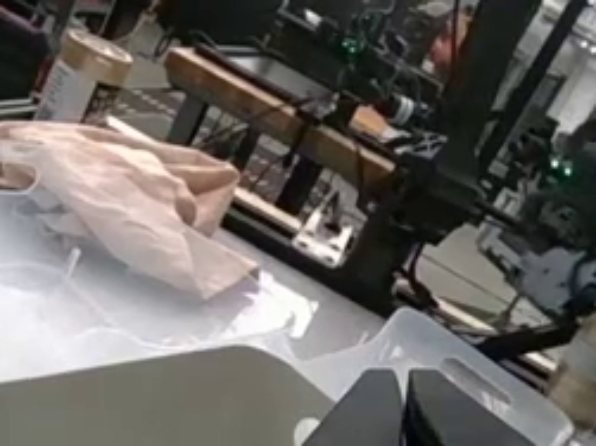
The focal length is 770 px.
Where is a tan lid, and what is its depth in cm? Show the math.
Location: (91, 53)
Opposite edges: (63, 41), (126, 72)
Span in pixels = sqrt((126 - 63)^2 + (72 - 41)^2) = 70 px
Physical span ≈ 5.7 cm
Depth = focal length * physical span / span in pixels = 770 * 5.7 / 70 = 62.7 cm
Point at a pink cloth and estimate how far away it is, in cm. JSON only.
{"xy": [146, 188], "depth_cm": 56.6}
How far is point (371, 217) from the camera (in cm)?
75.3
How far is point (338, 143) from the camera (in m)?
1.874
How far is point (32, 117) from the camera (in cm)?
75.8
